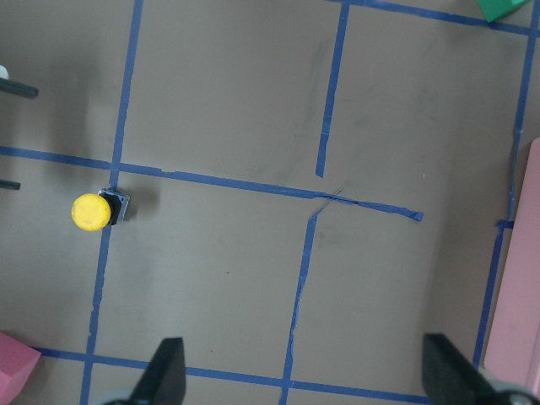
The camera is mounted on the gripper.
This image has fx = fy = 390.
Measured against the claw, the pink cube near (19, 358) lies left.
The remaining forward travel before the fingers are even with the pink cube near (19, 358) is 26.9 centimeters.
